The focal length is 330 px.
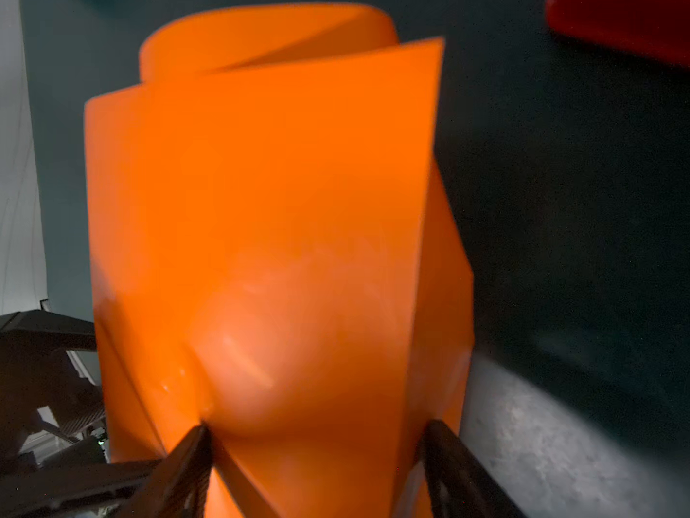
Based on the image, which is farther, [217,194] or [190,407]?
[190,407]

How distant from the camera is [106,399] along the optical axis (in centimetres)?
13.0

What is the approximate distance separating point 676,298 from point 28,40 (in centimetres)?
64.5

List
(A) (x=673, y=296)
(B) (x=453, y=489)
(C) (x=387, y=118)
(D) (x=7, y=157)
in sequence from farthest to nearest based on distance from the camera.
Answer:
(D) (x=7, y=157), (A) (x=673, y=296), (B) (x=453, y=489), (C) (x=387, y=118)

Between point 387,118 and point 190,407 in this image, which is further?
point 190,407

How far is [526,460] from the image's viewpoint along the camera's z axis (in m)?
0.119

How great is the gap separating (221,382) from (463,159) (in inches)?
3.96

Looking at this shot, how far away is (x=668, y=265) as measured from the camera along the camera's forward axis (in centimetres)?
9.3

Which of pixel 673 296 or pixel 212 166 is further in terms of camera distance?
pixel 673 296

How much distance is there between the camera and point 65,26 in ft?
0.991

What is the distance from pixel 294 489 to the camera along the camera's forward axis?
0.074 m

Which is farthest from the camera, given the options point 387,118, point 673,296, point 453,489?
point 673,296

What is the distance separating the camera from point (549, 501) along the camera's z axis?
4.60 inches

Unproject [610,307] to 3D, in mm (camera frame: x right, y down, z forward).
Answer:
(75, 13, 101)

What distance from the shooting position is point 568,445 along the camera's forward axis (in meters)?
0.112

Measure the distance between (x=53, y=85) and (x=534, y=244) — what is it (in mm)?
505

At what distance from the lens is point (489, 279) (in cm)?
11.7

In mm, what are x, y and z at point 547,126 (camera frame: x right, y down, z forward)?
(59, -37, 102)

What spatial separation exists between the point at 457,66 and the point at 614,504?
13.6cm

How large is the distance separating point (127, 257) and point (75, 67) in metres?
0.342

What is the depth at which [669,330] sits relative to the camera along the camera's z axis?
95 mm

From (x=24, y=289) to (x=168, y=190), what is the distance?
0.649 meters

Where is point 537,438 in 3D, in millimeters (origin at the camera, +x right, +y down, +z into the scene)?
(63, 56, 116)
